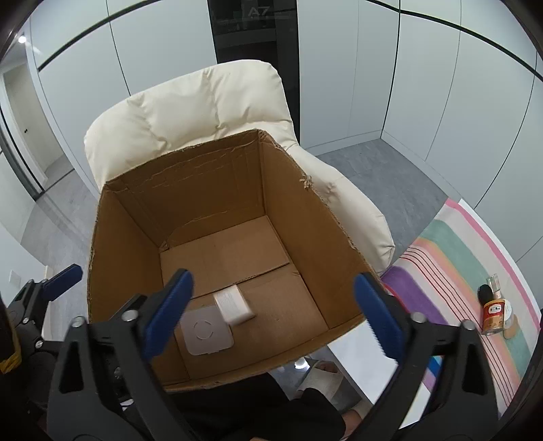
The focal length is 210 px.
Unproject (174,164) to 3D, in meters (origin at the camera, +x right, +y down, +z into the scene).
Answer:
(-0.156, -0.078, 0.299)

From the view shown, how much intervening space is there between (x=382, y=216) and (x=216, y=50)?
822 mm

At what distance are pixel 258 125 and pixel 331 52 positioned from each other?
29.24 inches

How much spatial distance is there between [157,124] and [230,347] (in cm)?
48.2

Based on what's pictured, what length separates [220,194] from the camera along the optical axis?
38.7 cm

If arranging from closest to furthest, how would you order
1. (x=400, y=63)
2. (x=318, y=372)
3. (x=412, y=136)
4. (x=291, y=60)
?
(x=318, y=372) < (x=291, y=60) < (x=400, y=63) < (x=412, y=136)

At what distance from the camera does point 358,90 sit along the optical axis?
1015mm

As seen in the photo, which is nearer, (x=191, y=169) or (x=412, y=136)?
(x=191, y=169)

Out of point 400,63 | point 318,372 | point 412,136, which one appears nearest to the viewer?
point 318,372

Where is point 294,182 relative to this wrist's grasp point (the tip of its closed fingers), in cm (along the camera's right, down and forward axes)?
(2.6, -7.6, 13.1)

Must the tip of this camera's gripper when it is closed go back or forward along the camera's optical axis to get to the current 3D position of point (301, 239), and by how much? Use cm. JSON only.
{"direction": "forward", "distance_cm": 17.7}

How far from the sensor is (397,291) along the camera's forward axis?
30.0cm

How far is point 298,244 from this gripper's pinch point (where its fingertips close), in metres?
0.20

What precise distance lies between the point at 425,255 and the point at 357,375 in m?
0.26

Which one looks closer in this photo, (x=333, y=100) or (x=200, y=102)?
(x=200, y=102)

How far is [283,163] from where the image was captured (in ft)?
0.89

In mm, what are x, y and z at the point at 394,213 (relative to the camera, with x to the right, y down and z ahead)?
(642, -4, 966)

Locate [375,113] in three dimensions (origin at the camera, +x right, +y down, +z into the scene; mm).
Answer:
(710, -694, 1204)

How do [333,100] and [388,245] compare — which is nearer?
[388,245]

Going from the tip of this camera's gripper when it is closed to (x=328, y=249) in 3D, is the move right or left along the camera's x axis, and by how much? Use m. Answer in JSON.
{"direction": "right", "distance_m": 0.062}

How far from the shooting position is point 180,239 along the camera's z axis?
0.42 metres

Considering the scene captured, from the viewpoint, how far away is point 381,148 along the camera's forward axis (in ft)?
4.36

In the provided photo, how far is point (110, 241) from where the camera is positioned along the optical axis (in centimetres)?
23.0

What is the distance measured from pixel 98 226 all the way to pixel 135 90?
0.70 metres

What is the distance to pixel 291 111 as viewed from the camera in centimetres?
98.0

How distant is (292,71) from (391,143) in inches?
38.17

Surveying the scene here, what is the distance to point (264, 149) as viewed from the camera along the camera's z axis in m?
0.32
